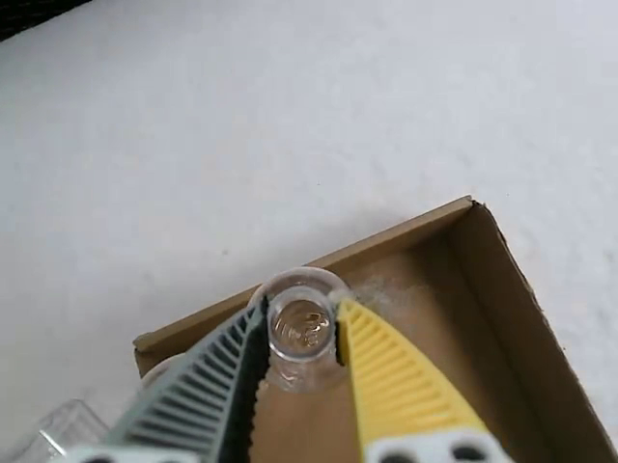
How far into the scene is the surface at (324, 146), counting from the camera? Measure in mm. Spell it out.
Two hundred forty-four millimetres.

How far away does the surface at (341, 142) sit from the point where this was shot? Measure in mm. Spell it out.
Two hundred forty-five millimetres.

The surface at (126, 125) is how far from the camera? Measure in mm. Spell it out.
Two hundred forty-eight millimetres.

